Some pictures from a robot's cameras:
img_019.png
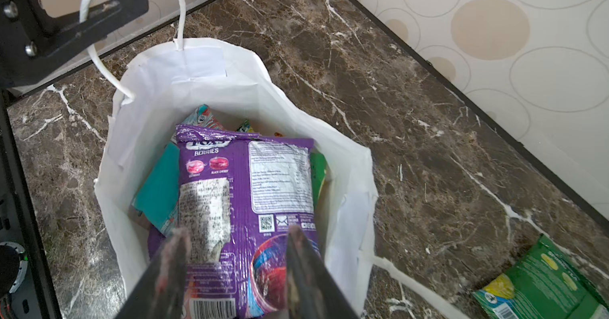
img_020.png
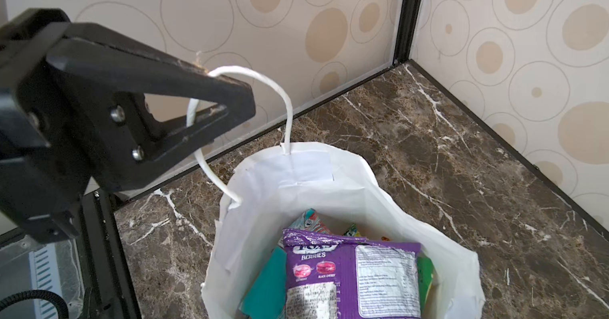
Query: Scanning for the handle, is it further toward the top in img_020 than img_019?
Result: No.
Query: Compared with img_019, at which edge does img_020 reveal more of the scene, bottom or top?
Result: Top.
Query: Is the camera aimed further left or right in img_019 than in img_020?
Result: Right.
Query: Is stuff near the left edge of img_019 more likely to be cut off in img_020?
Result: No.
